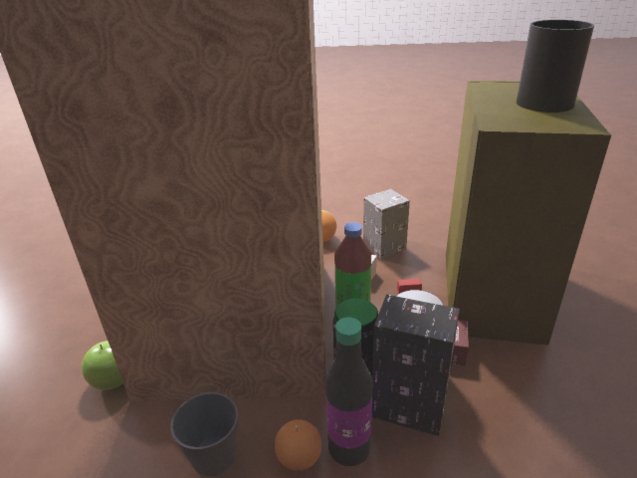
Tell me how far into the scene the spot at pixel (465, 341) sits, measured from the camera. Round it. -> roughly 0.80 meters
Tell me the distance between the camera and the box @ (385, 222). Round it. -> roughly 1.03 meters
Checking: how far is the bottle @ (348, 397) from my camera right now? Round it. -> roughly 0.59 meters
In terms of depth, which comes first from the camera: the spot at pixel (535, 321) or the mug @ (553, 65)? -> the mug @ (553, 65)
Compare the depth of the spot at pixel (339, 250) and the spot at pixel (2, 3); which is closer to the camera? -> the spot at pixel (2, 3)
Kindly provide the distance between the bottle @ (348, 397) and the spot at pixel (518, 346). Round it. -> roughly 0.40 meters
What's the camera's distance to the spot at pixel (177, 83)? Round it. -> roughly 0.51 meters
